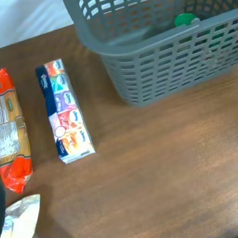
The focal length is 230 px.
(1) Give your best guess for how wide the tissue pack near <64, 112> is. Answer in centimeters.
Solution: approximately 7.5 centimetres
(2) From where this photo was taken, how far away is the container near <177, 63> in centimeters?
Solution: approximately 44.5 centimetres
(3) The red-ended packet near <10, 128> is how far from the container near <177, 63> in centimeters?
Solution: approximately 41.5 centimetres
